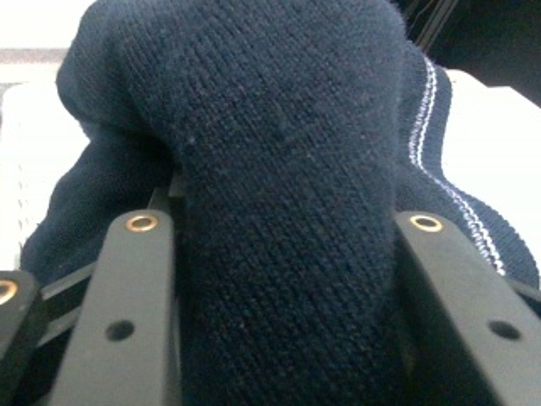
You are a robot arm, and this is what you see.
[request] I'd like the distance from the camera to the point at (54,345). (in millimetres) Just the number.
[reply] 63
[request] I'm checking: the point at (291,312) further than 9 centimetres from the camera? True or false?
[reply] false
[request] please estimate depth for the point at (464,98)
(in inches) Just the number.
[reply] 25.3
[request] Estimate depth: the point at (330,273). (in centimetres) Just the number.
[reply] 7.2
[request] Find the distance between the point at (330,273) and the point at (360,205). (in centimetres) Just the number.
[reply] 1.5
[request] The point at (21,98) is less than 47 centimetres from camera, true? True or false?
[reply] true
